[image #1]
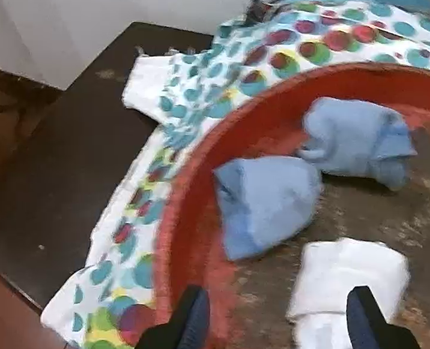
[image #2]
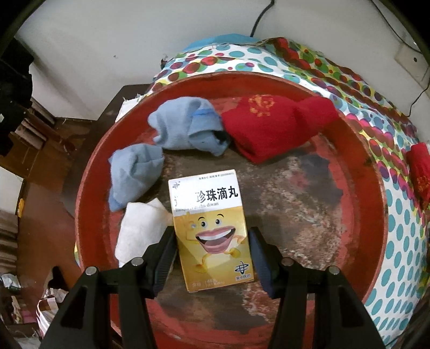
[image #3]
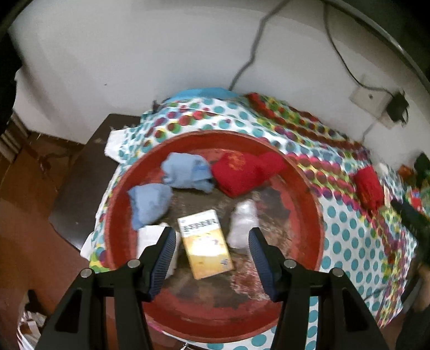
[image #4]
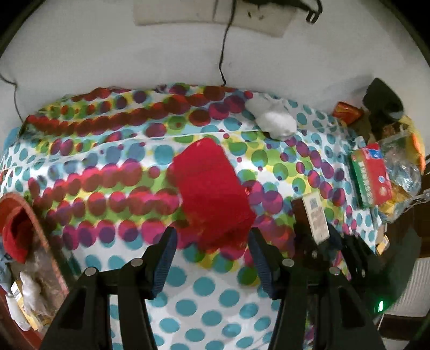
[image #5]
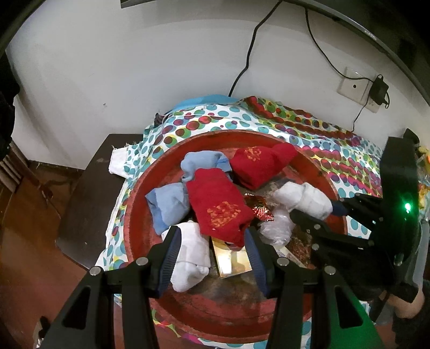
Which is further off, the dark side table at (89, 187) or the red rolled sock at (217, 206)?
The dark side table is deeper.
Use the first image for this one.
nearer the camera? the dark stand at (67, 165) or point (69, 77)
Closer: the dark stand at (67, 165)
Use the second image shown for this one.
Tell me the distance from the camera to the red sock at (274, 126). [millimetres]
It's about 124 millimetres away.
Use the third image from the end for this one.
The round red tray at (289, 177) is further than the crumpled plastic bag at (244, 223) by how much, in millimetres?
About 67 millimetres.
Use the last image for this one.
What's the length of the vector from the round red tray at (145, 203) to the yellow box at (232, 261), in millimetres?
Roughly 149 millimetres in a straight line.
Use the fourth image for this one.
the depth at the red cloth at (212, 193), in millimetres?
Estimated at 136 millimetres.
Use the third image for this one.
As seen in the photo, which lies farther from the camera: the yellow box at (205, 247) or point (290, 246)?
Point (290, 246) lies farther out.
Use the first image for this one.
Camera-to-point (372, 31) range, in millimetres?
Roughly 314 millimetres from the viewpoint.
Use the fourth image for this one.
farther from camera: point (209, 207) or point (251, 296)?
Point (251, 296) is the more distant one.
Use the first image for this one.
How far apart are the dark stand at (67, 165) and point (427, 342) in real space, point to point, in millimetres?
My estimate is 484 millimetres.
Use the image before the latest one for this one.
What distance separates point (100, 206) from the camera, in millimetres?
164 millimetres or so.
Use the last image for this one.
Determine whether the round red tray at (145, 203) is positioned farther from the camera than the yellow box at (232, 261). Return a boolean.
True
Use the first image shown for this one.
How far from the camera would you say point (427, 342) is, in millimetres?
Depth: 189 millimetres.
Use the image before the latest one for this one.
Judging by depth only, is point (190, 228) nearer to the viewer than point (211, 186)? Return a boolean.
False
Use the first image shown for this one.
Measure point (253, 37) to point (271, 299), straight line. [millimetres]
Best guess: 299 millimetres.
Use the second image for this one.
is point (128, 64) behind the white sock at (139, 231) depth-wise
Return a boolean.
True
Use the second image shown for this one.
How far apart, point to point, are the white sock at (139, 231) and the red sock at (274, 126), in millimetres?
Straight line: 137 millimetres.
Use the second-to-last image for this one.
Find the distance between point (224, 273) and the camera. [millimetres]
It's roughly 166 millimetres from the lens.
